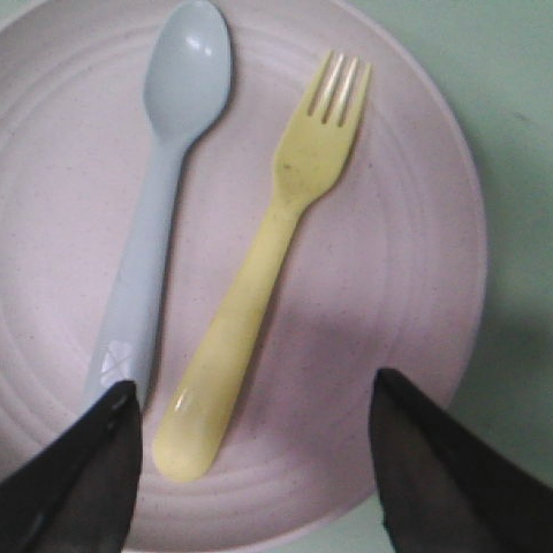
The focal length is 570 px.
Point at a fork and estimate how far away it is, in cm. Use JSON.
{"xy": [313, 150], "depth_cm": 20.5}
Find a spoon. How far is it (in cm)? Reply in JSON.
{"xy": [188, 77], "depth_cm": 20.8}
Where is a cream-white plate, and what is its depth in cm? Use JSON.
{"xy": [14, 206], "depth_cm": 20.9}
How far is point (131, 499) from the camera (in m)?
0.103
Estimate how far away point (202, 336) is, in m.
0.203
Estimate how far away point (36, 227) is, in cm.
20.9
